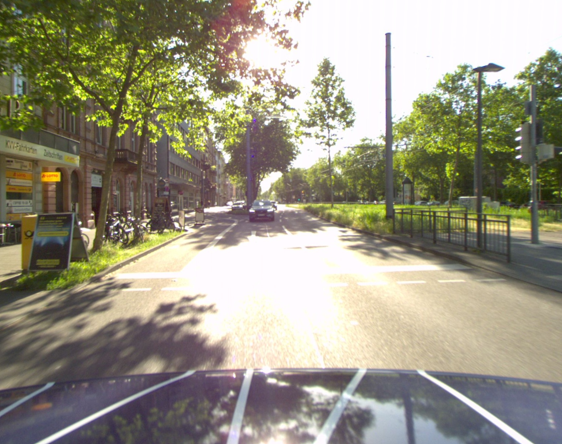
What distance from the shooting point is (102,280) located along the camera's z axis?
6.91 m

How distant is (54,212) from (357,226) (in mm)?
14606

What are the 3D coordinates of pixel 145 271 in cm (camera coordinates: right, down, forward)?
(-341, 123, 811)

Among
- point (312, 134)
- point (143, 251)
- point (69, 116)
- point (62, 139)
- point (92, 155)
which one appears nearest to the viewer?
point (69, 116)

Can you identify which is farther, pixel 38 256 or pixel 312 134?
pixel 312 134

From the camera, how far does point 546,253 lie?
9875mm

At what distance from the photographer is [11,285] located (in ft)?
22.2

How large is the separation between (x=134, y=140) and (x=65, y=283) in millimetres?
22641

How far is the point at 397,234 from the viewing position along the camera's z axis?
13.4 metres

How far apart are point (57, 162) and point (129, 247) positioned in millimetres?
4629

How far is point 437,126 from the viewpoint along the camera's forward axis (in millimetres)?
27301

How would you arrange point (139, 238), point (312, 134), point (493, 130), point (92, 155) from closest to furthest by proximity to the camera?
point (139, 238) < point (92, 155) < point (493, 130) < point (312, 134)

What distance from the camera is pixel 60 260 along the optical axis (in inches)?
256

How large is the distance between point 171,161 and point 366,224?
27212 mm

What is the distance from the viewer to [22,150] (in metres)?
10.4

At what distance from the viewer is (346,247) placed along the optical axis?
41.7 ft

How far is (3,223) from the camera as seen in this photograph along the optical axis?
1186 cm

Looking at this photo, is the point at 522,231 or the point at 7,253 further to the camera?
the point at 522,231

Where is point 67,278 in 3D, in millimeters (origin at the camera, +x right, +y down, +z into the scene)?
(-4523, 1185, 6696)

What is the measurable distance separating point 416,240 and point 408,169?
134ft

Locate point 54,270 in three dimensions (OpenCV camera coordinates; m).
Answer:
(-4.65, 0.99, 6.49)

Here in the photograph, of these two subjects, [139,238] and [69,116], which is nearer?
[69,116]

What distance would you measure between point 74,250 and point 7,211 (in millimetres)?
7330
